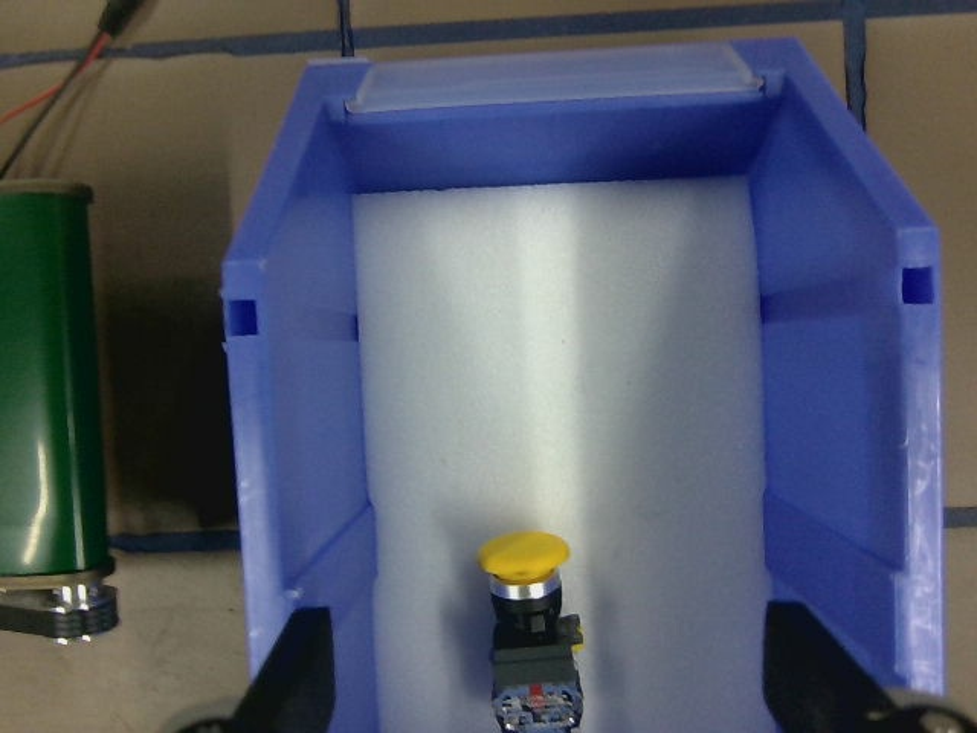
the yellow button near (521, 558) forward offset from the fingertips along the gripper's axis (metres) ... 0.121
